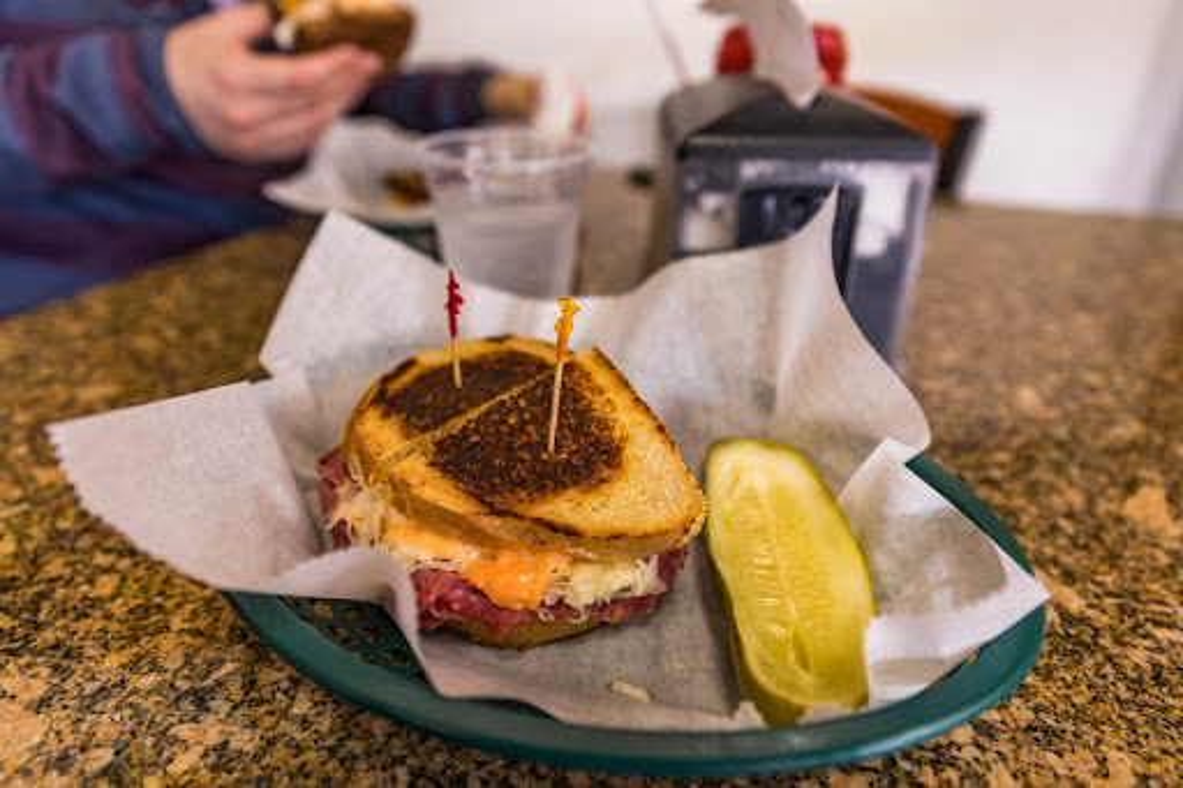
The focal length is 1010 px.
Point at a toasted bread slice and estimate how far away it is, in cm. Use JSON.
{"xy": [560, 486], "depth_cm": 32.2}
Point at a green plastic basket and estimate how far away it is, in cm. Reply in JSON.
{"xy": [532, 733], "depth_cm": 23.8}
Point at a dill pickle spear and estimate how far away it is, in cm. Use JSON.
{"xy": [786, 581], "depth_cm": 31.1}
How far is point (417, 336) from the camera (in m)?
0.405
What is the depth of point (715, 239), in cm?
43.6
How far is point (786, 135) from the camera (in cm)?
41.6
